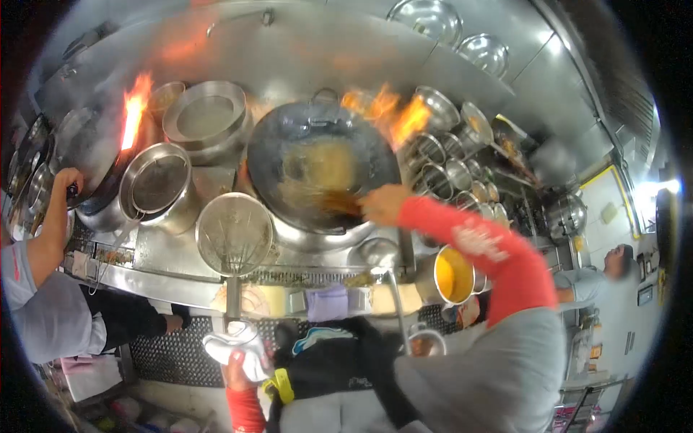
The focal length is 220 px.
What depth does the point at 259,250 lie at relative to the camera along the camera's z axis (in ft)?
2.045

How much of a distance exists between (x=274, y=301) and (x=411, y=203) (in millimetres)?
439

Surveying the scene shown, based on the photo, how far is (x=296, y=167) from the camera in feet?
2.137

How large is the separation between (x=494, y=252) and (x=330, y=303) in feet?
1.435

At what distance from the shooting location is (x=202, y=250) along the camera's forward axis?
1.842ft

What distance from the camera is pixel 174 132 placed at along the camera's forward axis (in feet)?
1.962

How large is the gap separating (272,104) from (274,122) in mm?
414

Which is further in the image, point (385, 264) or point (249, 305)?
point (385, 264)

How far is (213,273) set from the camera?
0.554 metres

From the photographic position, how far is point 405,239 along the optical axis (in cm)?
77.6

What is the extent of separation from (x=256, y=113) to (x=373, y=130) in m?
0.538

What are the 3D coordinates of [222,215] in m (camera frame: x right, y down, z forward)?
(-0.334, -0.008, 0.595)

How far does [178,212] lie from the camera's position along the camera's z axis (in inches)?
18.61

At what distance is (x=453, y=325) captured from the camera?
142.2 centimetres

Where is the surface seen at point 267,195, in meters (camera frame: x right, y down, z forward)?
(-0.177, -0.060, 0.554)

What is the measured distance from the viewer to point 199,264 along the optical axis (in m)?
0.557

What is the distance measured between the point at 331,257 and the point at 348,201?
0.232m

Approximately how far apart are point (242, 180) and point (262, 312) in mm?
396

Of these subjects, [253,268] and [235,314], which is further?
[253,268]

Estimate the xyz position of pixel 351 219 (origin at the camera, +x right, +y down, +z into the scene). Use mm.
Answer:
(43, 2, 610)
